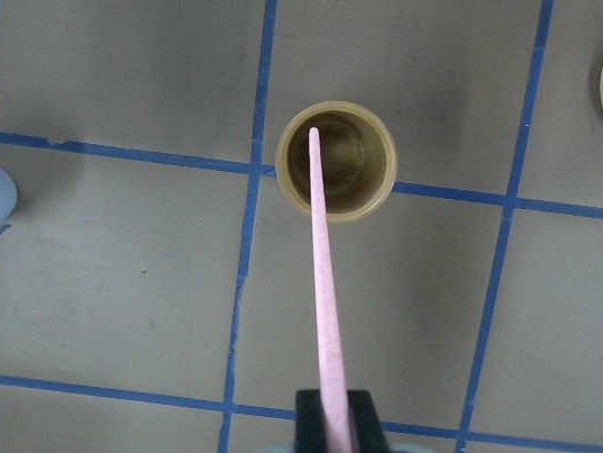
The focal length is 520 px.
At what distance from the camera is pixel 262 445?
52.4 cm

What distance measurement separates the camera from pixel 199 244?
1.603 feet

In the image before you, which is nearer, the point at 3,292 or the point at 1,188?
the point at 1,188

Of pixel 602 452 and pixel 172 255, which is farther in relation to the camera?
pixel 602 452

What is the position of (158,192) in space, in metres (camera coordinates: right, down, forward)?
(-0.131, -0.031, 0.480)

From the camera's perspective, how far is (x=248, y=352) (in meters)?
0.507

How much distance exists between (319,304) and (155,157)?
0.343 metres

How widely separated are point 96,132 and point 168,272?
0.473 feet

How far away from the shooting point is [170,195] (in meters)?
0.481

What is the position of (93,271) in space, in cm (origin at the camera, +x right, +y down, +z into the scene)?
(-19.7, 4.3, 49.3)

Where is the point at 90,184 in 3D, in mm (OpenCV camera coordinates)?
(-195, -38, 479)

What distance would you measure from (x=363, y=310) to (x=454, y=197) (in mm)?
135

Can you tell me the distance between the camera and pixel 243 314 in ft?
1.640

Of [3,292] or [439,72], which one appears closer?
[439,72]

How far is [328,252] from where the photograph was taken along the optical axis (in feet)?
0.656

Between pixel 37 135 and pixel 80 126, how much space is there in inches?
1.60

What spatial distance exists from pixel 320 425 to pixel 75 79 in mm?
428

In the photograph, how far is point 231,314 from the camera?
0.500 m

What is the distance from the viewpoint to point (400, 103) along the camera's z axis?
466mm

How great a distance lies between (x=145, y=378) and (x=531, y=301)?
0.381 metres

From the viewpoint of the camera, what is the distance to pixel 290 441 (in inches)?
20.56
